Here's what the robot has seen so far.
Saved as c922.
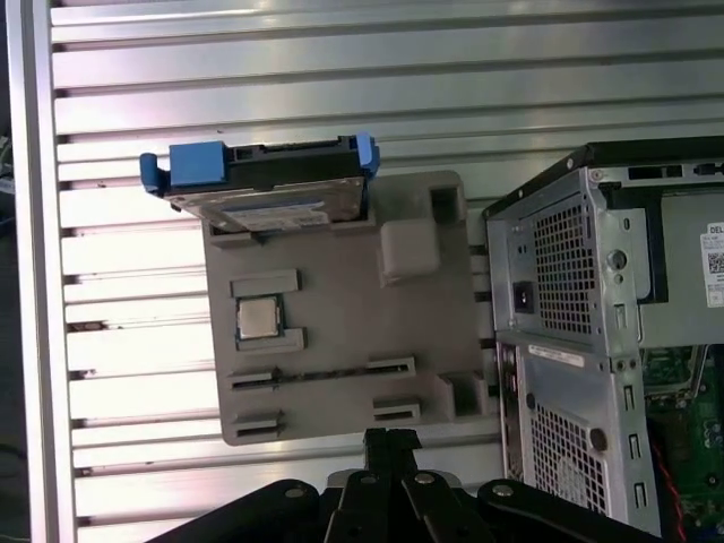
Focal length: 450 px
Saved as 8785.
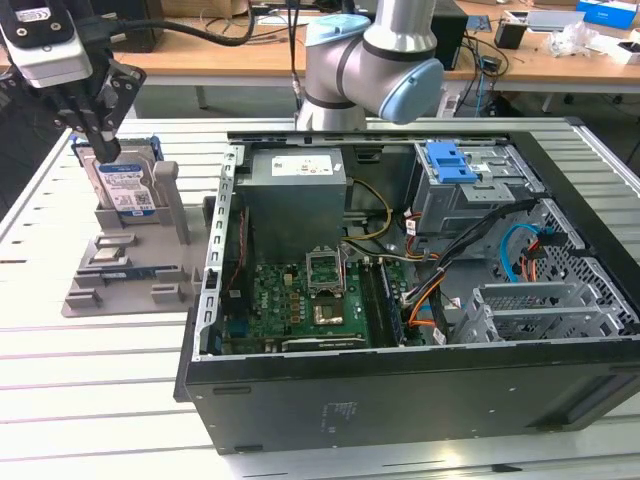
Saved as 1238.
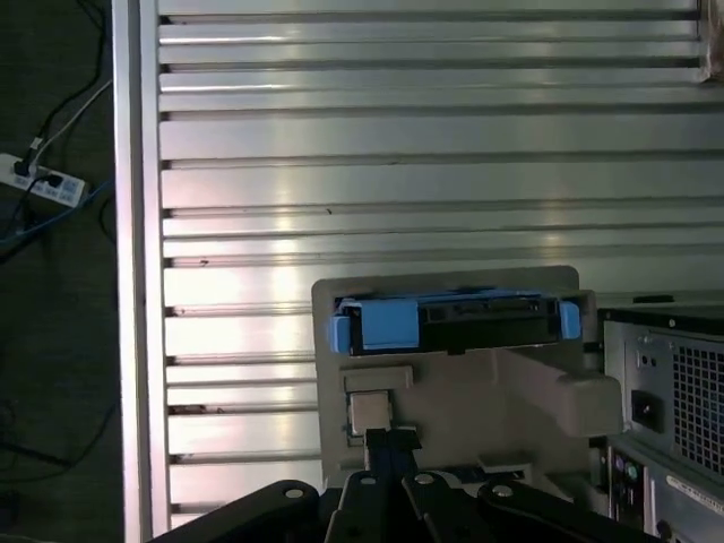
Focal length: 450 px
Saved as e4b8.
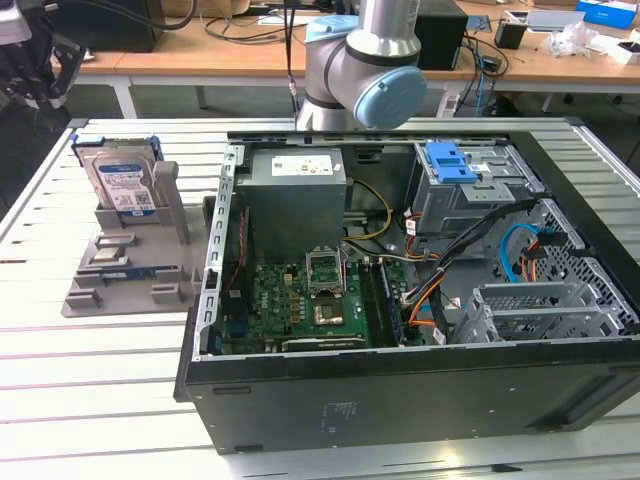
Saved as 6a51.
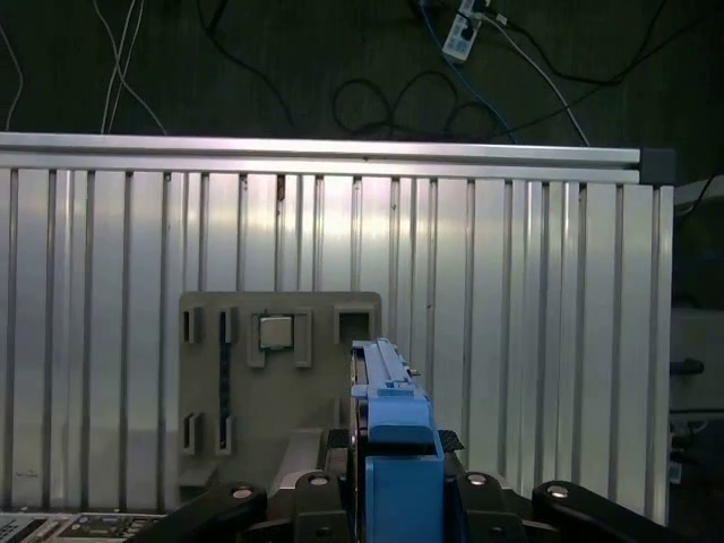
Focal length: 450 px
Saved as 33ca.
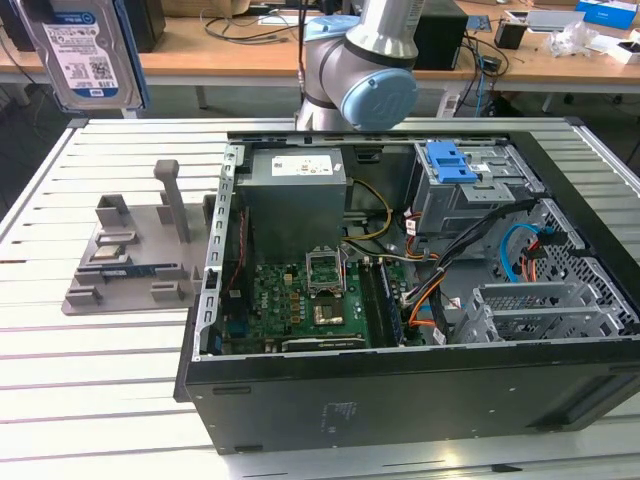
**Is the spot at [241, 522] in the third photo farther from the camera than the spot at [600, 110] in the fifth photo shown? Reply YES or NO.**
NO

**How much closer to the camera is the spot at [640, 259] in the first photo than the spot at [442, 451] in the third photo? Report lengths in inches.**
5.8 in

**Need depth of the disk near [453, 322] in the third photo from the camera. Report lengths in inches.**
8.3 in

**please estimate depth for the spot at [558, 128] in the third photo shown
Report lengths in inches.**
14.5 in

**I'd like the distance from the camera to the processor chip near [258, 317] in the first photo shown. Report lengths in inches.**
14.0 in

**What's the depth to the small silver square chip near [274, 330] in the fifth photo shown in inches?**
17.8 in

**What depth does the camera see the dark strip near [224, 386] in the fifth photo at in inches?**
17.8 in

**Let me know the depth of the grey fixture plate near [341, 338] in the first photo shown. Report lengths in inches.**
14.4 in

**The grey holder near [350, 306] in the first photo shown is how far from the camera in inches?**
14.5 in

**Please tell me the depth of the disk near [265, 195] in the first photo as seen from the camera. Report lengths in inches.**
9.1 in

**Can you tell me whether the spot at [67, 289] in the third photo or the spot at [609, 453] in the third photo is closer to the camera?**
the spot at [609, 453] in the third photo

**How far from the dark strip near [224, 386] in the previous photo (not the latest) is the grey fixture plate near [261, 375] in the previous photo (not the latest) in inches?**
1.5 in

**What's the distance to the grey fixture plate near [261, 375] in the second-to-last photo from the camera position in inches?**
18.1 in

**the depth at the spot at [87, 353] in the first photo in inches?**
14.5 in

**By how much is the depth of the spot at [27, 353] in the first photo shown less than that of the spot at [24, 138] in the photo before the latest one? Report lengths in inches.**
3.8 in

